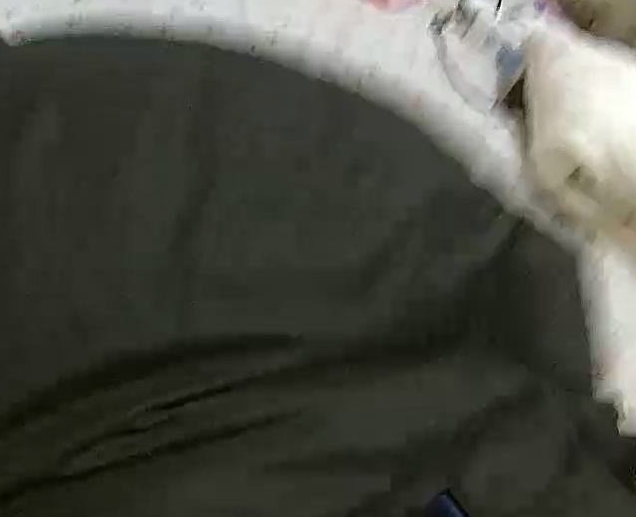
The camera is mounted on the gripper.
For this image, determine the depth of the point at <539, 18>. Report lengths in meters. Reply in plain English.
Along the camera's viewing axis, the point at <539, 18> is 0.819 m out.
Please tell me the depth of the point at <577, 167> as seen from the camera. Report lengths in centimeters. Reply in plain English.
The z-distance from the camera to the point at <577, 167> is 48.5 cm.
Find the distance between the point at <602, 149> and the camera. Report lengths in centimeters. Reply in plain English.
Measured from the camera, the point at <602, 149> is 47.5 cm away.
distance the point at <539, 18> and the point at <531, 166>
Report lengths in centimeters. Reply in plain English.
The direct distance between the point at <539, 18> and the point at <531, 166> works out to 43.6 cm.
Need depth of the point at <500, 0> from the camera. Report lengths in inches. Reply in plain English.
The point at <500, 0> is at a depth of 31.4 in.
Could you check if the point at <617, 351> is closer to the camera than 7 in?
no
